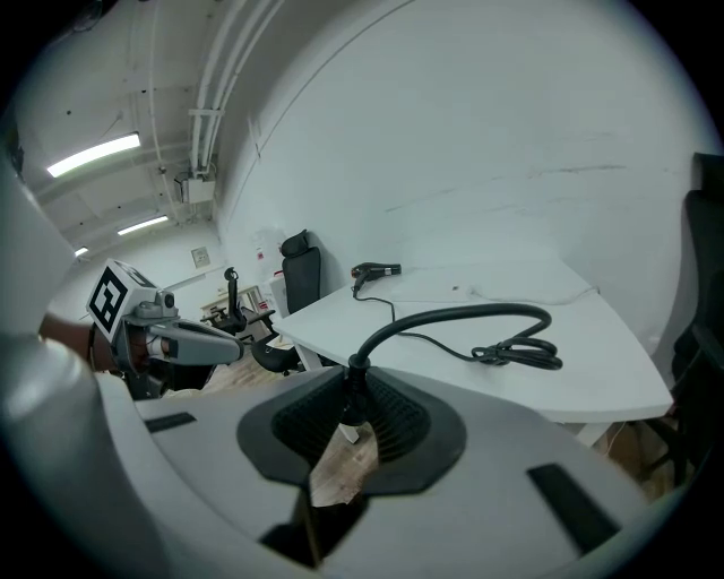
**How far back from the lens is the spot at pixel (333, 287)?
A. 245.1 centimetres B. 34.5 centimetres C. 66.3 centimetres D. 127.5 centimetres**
D.

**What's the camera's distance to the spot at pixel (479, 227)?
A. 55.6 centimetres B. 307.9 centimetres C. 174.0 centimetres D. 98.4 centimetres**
A.

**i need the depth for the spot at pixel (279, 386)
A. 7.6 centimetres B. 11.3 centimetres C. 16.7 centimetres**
A.

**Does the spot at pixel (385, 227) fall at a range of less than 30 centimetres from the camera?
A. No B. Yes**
A.

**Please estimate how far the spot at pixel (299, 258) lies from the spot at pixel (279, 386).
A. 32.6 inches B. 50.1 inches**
B.

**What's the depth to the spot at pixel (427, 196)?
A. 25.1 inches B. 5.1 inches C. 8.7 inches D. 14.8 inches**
A.

